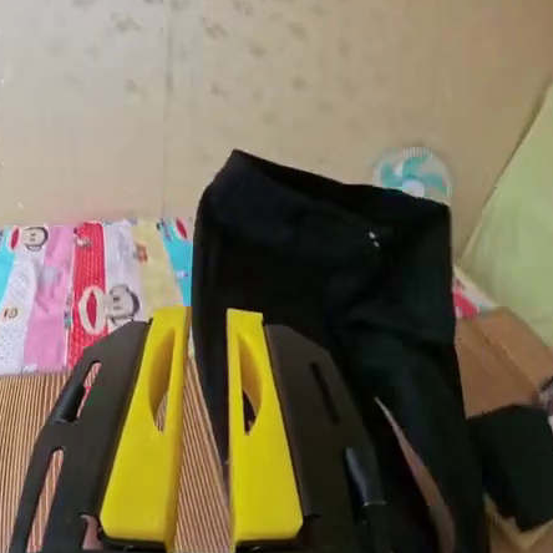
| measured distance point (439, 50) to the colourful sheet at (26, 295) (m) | 2.15 |
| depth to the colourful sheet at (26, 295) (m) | 0.89 |
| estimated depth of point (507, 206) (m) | 2.07 |
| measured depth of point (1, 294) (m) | 0.87 |
